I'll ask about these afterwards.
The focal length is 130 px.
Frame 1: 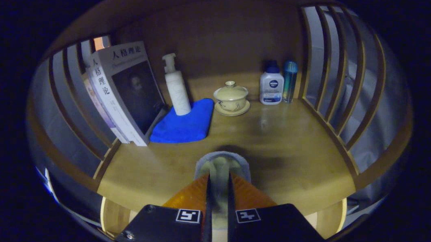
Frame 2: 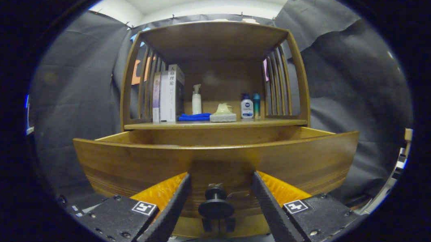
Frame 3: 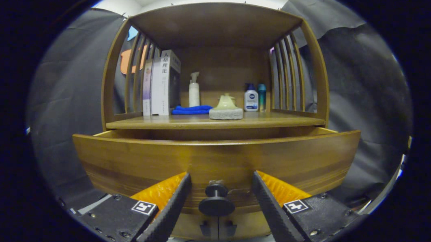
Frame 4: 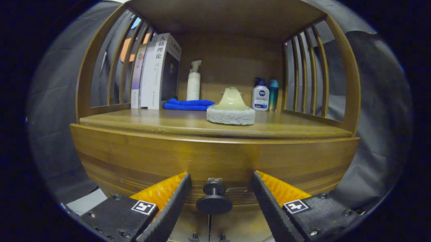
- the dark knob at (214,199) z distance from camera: 0.095 metres
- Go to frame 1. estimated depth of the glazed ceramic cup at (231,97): 0.280 metres
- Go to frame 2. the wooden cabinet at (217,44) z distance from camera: 0.481 metres
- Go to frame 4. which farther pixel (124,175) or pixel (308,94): pixel (308,94)
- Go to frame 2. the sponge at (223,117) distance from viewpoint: 0.346 metres
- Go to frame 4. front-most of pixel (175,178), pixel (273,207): pixel (273,207)
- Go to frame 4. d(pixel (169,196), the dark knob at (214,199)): 0.039 metres
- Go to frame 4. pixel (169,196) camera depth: 0.087 metres
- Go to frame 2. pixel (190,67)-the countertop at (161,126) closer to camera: the countertop at (161,126)
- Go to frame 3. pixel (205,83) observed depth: 0.568 metres
